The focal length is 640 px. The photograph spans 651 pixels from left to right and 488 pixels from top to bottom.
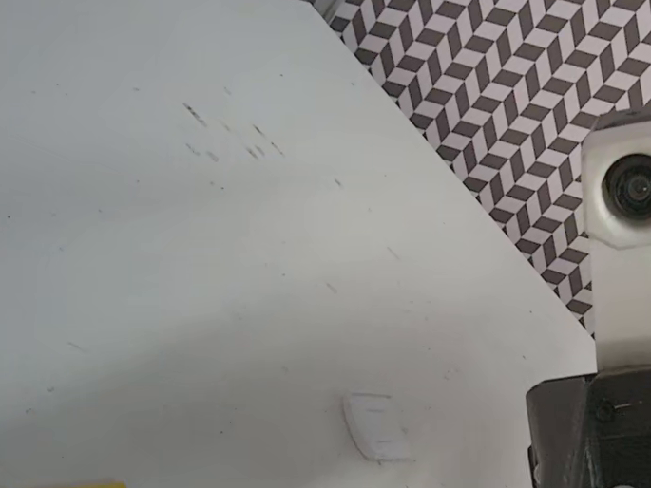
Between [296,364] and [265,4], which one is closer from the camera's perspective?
[296,364]

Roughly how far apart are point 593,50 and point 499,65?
120 mm

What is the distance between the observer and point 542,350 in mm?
629

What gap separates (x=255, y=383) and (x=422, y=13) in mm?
581

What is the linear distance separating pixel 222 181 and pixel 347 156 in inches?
6.48

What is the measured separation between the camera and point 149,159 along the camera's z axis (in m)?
0.51

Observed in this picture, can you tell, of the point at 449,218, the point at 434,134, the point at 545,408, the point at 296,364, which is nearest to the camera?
the point at 545,408

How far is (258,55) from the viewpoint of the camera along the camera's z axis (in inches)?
27.32

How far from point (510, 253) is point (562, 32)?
0.835 feet

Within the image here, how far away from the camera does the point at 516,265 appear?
0.73 metres

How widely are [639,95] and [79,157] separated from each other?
55.4cm

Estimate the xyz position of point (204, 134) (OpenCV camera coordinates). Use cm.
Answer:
(-7.5, -7.0, 55.8)

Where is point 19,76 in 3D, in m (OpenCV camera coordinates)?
(-0.160, -0.085, 0.498)

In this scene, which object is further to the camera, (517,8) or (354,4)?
(354,4)

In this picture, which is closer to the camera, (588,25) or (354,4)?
(588,25)

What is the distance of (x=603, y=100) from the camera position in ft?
2.41

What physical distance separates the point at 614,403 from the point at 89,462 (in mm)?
241

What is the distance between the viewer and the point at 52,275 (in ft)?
1.32

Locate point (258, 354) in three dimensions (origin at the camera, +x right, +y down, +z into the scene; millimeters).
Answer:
(-35, 65, 429)

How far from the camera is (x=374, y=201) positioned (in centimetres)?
63.4

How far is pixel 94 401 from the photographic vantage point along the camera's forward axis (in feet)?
1.18

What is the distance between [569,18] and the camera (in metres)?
0.74

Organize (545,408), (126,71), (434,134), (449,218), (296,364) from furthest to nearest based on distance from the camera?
(434,134) > (449,218) > (126,71) > (296,364) > (545,408)
